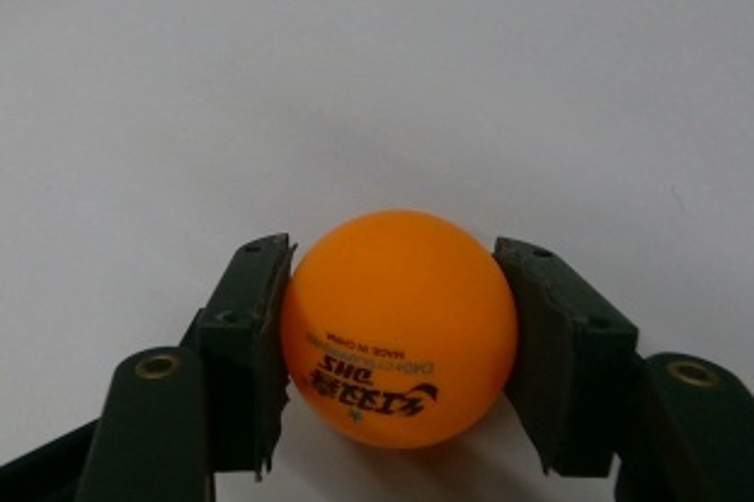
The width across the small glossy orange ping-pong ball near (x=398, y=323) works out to 3.2 cm.
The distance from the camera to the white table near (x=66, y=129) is 15.0 cm.
